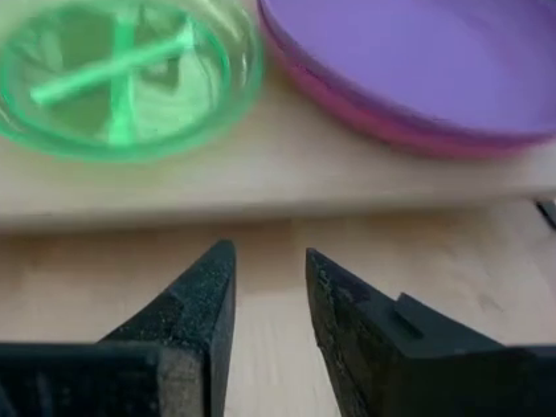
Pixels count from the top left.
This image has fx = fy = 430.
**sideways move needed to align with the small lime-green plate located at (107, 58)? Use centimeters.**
Looks like 7.4 centimeters left.

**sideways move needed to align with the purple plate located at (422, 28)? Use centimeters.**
Looks like 11.7 centimeters right.

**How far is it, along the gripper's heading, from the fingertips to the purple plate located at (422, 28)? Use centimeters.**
19.5 centimeters forward.

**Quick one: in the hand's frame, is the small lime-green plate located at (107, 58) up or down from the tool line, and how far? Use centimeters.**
Shift 3.6 centimeters up.

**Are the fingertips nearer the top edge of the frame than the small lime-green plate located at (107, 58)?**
No.

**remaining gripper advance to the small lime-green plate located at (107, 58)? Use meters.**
Looks like 0.148 meters.

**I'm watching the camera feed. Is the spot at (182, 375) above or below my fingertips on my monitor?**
In the image, the spot at (182, 375) is below the fingertips.

